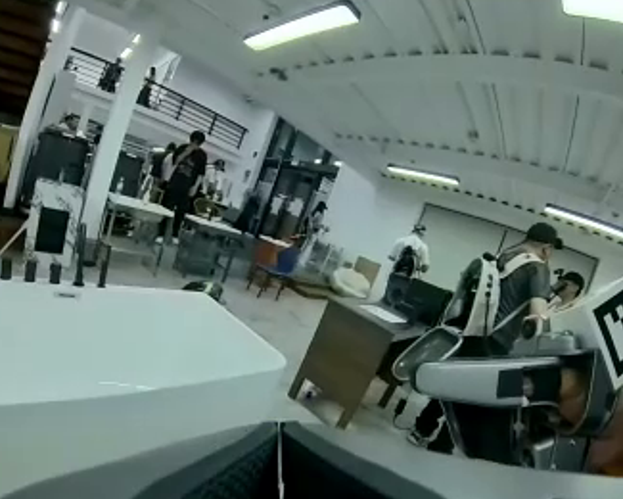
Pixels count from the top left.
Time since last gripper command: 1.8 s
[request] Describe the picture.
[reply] A tilted view of a large indoor space with several people standing around tables and desks, a big white basin-like object at the left, and a railed upper level in the background.
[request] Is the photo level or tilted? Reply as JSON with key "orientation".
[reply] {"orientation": "tilted"}
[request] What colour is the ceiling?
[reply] White
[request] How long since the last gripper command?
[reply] 1.8 s
[request] How far is the spot at pixel (319, 139) to the bathtub at pixel (29, 361) in feet?
[reply] 15.1 ft
